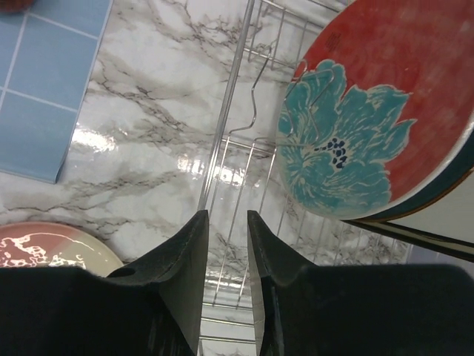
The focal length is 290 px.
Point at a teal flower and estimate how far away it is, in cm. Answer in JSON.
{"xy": [335, 173], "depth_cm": 27.9}
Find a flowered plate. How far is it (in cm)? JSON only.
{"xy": [375, 118], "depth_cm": 25.4}
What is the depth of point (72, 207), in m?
0.322
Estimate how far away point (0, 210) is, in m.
0.304
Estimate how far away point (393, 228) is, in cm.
29.0
